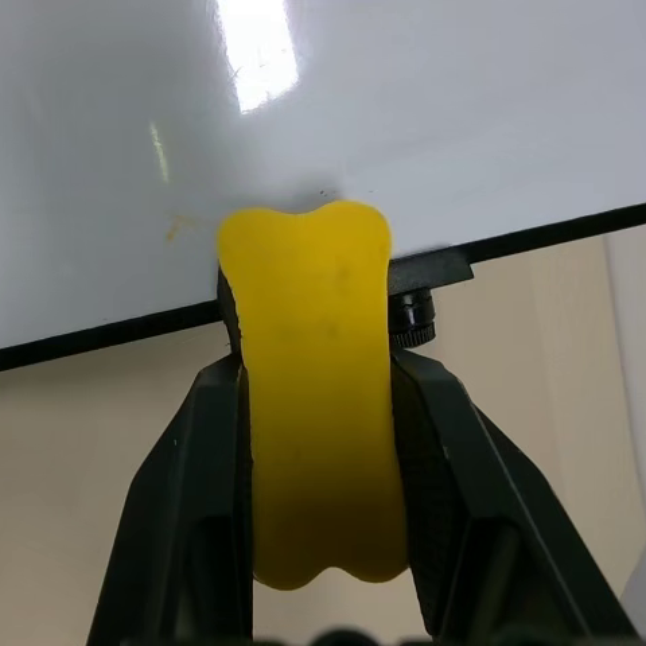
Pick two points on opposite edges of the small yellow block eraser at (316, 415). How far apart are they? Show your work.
Physical size ~ 5.5 cm
Opposite edges: (301, 214), (329, 567)
Size in the image = sqrt((329 - 301)**2 + (567 - 214)**2) = 354 px
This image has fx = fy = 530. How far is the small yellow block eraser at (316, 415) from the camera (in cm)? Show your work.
Depth = focal length * physical size / size in the image = 530 * 5.5 / 354 = 8.2 cm
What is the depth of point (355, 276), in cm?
8.5
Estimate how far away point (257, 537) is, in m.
0.080
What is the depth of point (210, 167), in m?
0.099
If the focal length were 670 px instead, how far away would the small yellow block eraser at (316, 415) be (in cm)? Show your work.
Depth = focal length * physical size / size in the image = 670 * 5.5 / 354 = 10.4 cm
